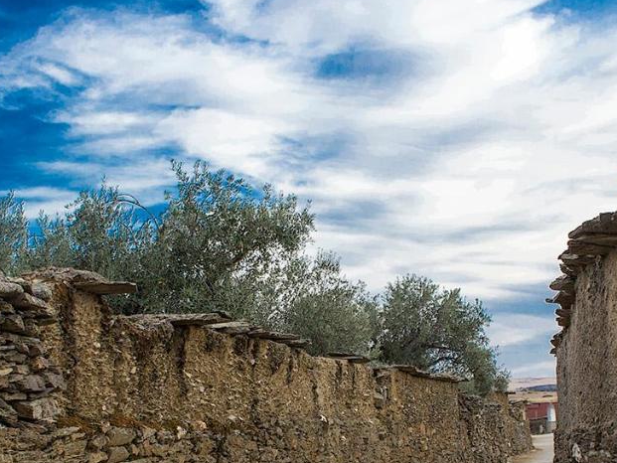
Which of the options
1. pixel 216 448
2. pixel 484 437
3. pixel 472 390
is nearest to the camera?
pixel 216 448

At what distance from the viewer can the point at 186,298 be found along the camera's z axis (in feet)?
52.2

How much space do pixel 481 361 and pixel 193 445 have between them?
20.8 metres

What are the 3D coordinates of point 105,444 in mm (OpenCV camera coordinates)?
(-1761, 1853, 7710)

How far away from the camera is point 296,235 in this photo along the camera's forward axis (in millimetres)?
17712

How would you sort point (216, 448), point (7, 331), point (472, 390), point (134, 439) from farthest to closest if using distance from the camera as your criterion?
point (472, 390), point (216, 448), point (134, 439), point (7, 331)

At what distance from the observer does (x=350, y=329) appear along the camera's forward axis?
20.9 m

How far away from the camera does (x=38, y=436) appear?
264 inches

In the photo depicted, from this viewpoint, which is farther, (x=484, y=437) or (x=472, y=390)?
(x=472, y=390)

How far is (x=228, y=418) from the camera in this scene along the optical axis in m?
10.4

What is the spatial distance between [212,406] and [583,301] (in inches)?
173

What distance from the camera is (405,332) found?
2857cm

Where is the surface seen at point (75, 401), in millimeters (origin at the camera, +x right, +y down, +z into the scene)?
(-1936, 1415, 7391)

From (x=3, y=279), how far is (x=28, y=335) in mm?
465

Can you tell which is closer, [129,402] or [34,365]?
[34,365]

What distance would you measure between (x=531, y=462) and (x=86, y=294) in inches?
892

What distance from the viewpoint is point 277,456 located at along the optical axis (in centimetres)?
1162

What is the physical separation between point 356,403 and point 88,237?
570cm

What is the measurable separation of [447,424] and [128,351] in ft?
43.1

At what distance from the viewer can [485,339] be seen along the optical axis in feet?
97.3

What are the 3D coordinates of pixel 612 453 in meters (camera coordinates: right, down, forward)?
(2.21, 1.62, 6.40)

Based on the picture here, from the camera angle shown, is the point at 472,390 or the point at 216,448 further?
the point at 472,390

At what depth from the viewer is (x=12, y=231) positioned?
16974mm
